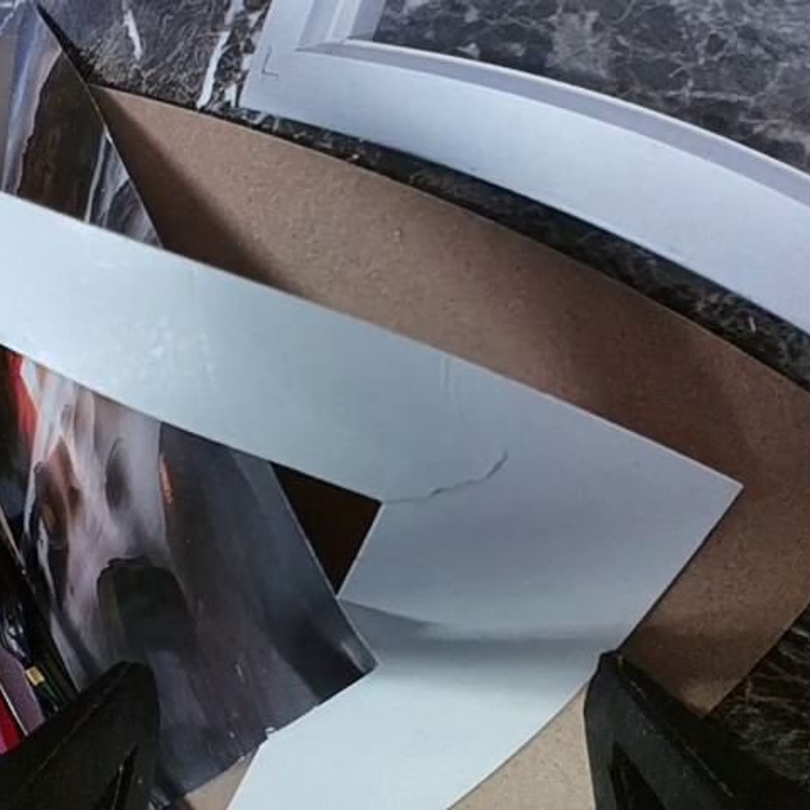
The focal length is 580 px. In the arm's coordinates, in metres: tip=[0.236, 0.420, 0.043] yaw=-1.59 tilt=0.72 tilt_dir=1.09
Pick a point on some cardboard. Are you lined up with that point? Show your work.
Cardboard: pixel (321, 228)
Going straight down, the gripper lands at: (446, 644)
Gap right in the picture ~ -0.036 m
Gap up in the picture ~ 0.086 m
Picture right, in the arm's axes = (cos(yaw), sin(yaw)) = (cos(-1.59), sin(-1.59)) = (-0.019, -1.000)
Picture up, in the arm's axes = (-sin(yaw), cos(yaw)) = (1.000, -0.019)
Move = gap right * picture right + gap up * picture up = -0.036 * (-0.019, -1.000) + 0.086 * (1.000, -0.019) = (0.087, 0.034) m
Goal = tip + move = (0.236, 0.420) + (0.087, 0.034) = (0.323, 0.454) m
Length of the move = sqrt(0.087**2 + 0.034**2) = 0.093 m
Lined up (within 0.02 m)? 0.093 >= 0.02, so no
